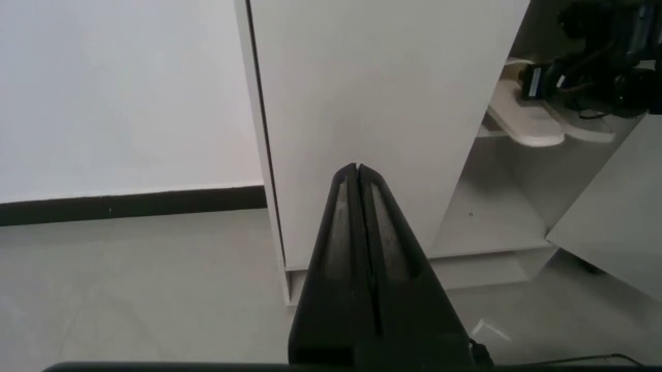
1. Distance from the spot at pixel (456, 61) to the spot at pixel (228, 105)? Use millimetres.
about 398mm
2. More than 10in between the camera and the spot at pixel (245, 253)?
yes
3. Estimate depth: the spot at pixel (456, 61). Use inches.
about 11.6in
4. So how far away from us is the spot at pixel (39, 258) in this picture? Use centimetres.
about 63.9cm
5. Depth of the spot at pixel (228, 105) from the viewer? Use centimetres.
about 57.0cm
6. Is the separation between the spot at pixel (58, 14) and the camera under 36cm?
no
